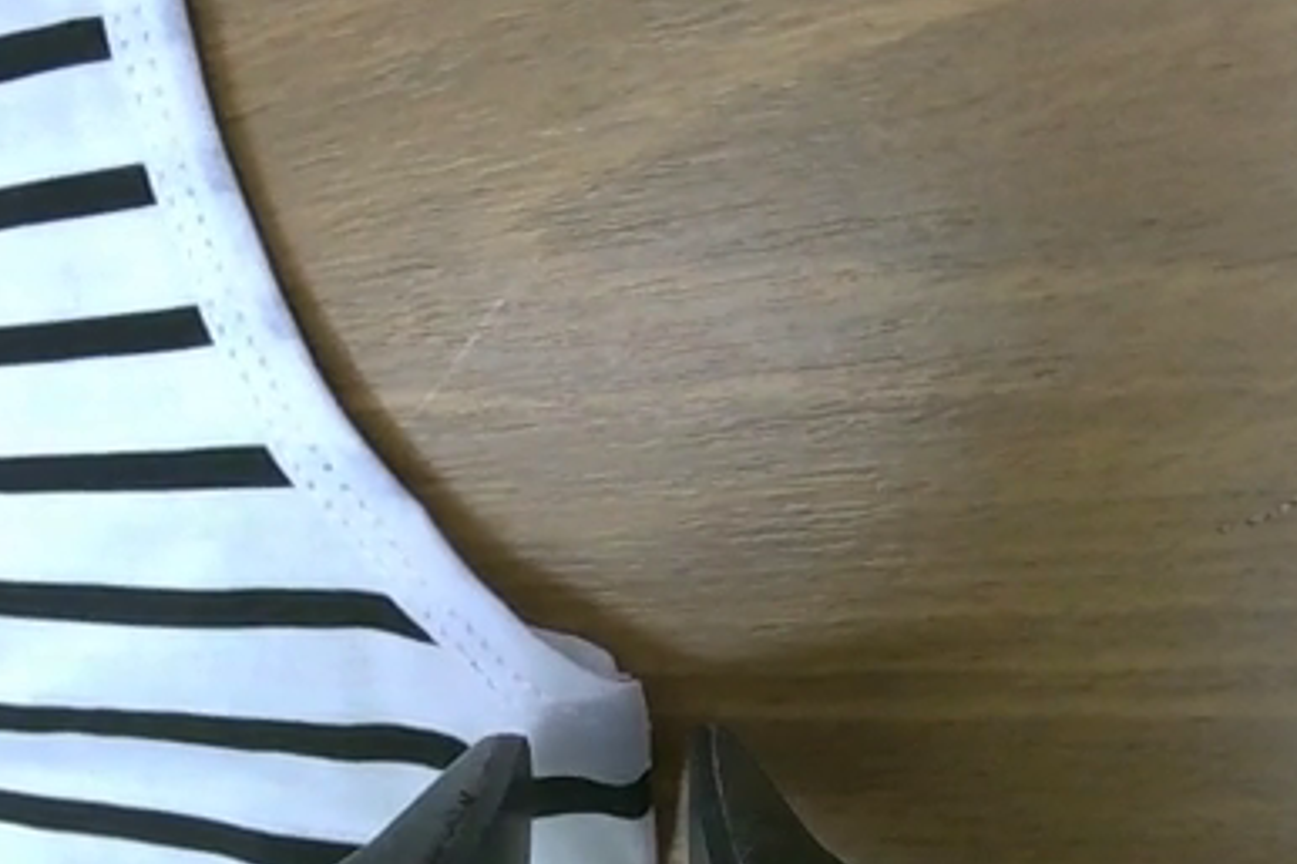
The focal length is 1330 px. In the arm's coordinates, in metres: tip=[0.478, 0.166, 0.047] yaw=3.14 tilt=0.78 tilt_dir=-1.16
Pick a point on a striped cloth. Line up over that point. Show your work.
Striped cloth: at (15, 623)
Spot straight below the gripper: (632, 743)
Error right in the picture ≈ -0.097 m
Error up in the picture ≈ 0.009 m
Picture right, in the arm's axes = (cos(yaw), sin(yaw)) = (cos(3.14), sin(3.14)) = (-1.000, 0.002)
Picture up, in the arm's axes = (-sin(yaw), cos(yaw)) = (-0.002, -1.000)
Move = error right * picture right + error up * picture up = -0.097 * (-1.000, 0.002) + 0.009 * (-0.002, -1.000) = (0.097, -0.009) m
Goal = tip + move = (0.478, 0.166) + (0.097, -0.009) = (0.575, 0.157) m
Length of the move = sqrt(0.097^2 + (-0.009)^2) = 0.097 m
Lined up already (within 0.02 m)? 0.097 >= 0.02, so no
